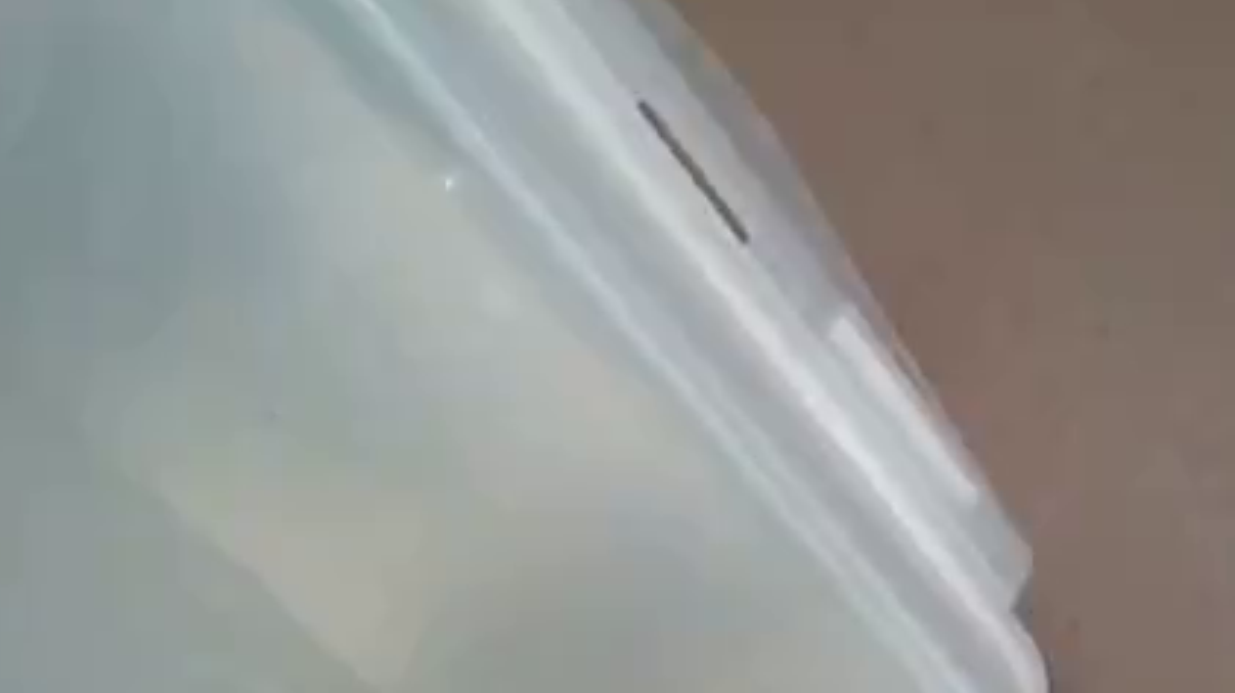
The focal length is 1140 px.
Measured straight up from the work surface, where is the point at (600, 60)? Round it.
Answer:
roughly 11cm
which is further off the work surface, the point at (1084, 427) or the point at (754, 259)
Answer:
the point at (754, 259)
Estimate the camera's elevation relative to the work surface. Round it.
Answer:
roughly 27cm
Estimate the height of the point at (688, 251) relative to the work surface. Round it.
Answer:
roughly 11cm
